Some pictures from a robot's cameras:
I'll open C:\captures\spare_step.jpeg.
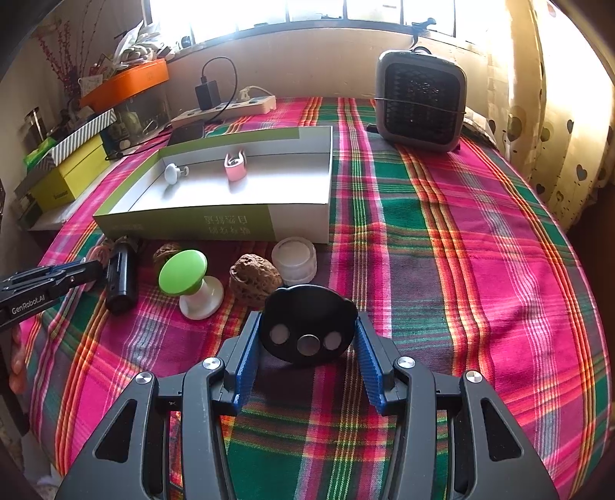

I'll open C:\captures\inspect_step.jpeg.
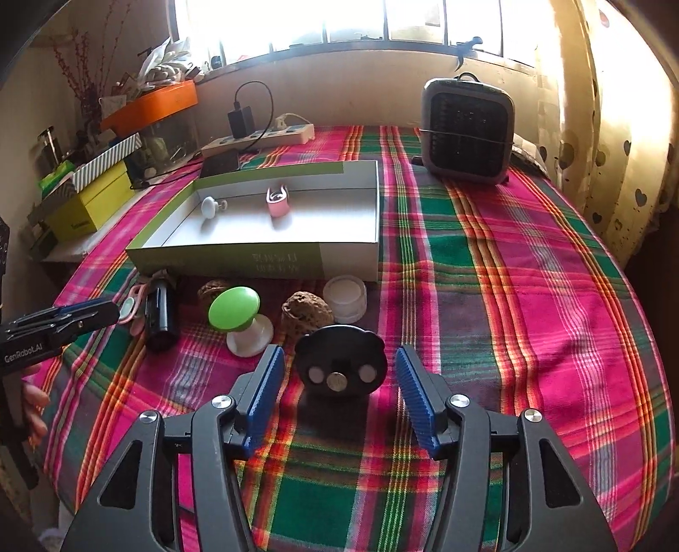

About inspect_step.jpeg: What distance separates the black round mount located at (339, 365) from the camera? 12.3cm
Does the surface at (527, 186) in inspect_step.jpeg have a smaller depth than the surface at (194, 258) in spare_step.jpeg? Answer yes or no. No
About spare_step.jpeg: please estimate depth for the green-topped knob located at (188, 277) 12.0cm
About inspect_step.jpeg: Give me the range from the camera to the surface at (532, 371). 12.1cm
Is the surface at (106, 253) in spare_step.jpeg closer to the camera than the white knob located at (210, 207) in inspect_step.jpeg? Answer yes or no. Yes
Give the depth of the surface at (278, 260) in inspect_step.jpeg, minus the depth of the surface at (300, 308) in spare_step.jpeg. 7.3cm
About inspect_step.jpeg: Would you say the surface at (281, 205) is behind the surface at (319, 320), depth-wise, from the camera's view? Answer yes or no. Yes
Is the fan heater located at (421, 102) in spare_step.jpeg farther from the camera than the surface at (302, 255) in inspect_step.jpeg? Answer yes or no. Yes
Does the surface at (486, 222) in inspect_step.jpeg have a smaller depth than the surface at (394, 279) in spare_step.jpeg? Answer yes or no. No
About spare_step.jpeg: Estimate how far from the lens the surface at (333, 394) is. 10.4cm
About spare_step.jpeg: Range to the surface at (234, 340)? 9.2cm
